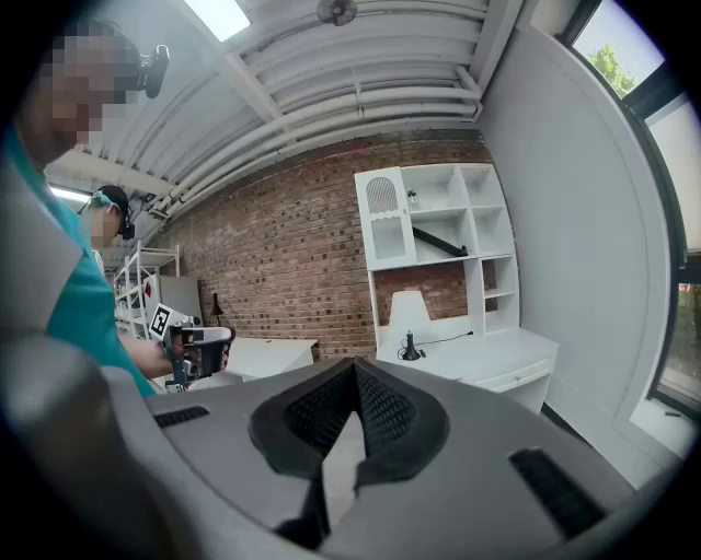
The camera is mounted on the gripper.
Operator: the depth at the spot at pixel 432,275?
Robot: 123.1 cm
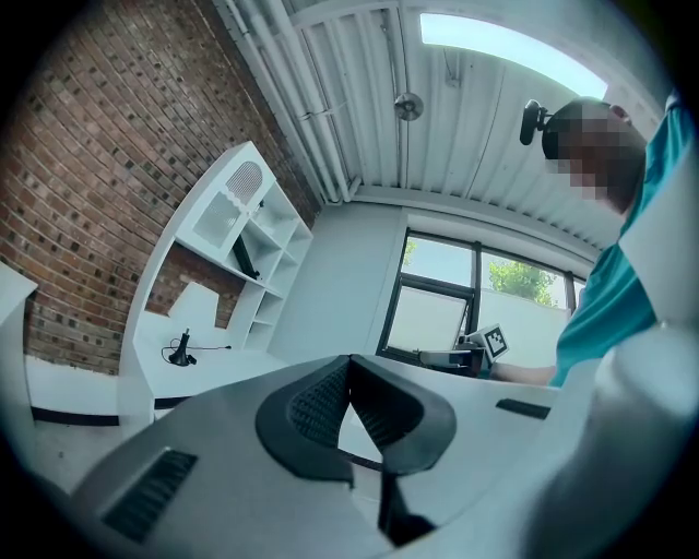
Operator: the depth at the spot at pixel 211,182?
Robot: 59.5 cm
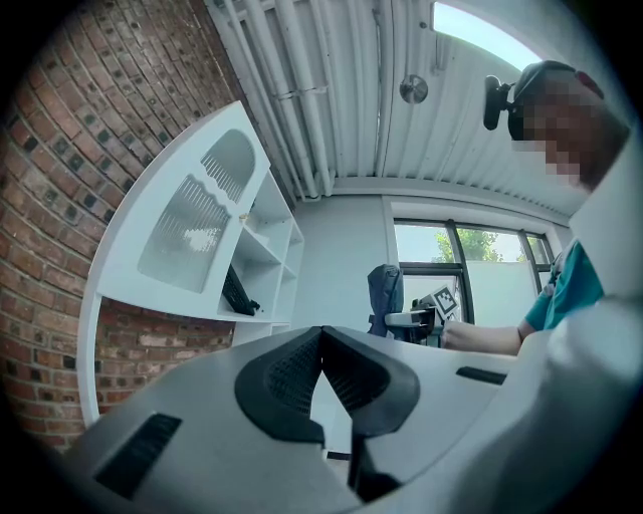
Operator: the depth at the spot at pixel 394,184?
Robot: 162.7 cm
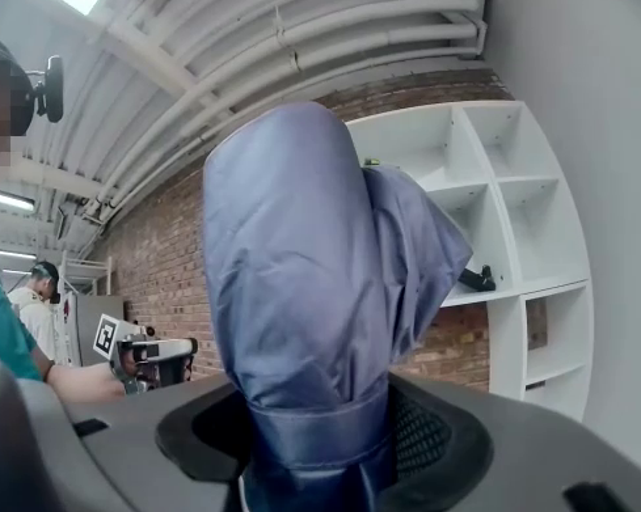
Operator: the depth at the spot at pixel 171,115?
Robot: 96.9 cm
